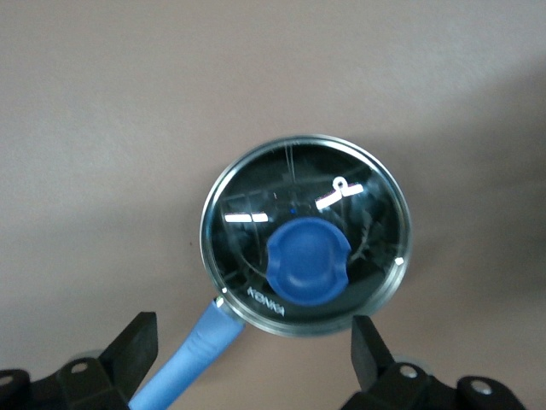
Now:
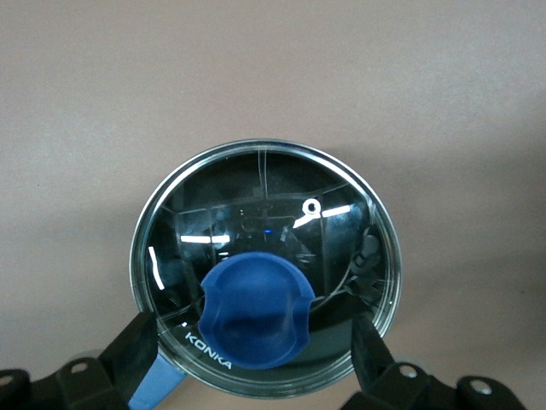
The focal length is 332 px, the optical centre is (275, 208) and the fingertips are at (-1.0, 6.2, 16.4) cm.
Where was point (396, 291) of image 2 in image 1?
[407, 250]
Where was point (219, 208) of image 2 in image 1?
[256, 194]
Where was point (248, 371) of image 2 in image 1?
[297, 316]
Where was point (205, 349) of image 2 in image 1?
[263, 301]
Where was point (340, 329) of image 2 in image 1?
[359, 287]
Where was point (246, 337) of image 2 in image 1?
[301, 281]
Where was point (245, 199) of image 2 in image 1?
[277, 184]
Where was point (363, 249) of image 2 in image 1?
[379, 215]
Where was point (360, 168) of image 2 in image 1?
[371, 152]
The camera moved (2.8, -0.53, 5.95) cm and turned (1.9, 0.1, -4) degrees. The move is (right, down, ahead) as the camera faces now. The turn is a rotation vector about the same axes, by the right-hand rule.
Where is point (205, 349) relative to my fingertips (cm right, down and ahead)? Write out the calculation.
Same point in image 1: (263, 301)
Lens distortion: small
Without the rotation = (263, 301) rotated by (-1.9, -0.1, 4) degrees = (255, 312)
Shift in x = 255 - 205 = 50 px
Pixels from centre = 255 - 275 = -20 px
Depth = (focal length × move right - pixels from centre × move ahead) / shift = (332 × 2.8 - (-20) × 5.95) / 50 = (929.6 - (-119)) / 50 = 1048.6 / 50 = 21.0 cm
Right of the camera = (x - centre x) × depth / focal length = (205 - 275) × 21.0 / 332 = -4.4 cm
Down from the camera = (y - centre y) × depth / focal length = (349 - 208) × 21.0 / 332 = 8.9 cm
Offset = (right, down, depth) - fingertips = (-4.4, 8.9, 21.0) - (-1.0, 6.2, 16.4) = (-3.4, 2.7, 4.6) cm
Is that point where the fingertips would close? no
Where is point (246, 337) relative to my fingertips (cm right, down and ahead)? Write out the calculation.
Same point in image 1: (301, 281)
Lens distortion: small
Without the rotation = (301, 281) rotated by (-1.9, -0.1, 4) degrees = (295, 294)
Shift in x = 295 - 246 = 49 px
Pixels from centre = 295 - 275 = 20 px
Depth = (focal length × move right - pixels from centre × move ahead) / shift = (332 × 2.8 - 20 × 5.95) / 49 = (929.6 - 119) / 49 = 810.6 / 49 = 16.5 cm
Right of the camera = (x - centre x) × depth / focal length = (246 - 275) × 16.5 / 332 = -1.4 cm
Down from the camera = (y - centre y) × depth / focal length = (337 - 208) × 16.5 / 332 = 6.4 cm
Offset = (right, down, depth) - fingertips = (-1.4, 6.4, 16.5) - (-1.0, 6.2, 16.4) = (-0.4, 0.2, 0.1) cm
Is that point where the fingertips would close? yes
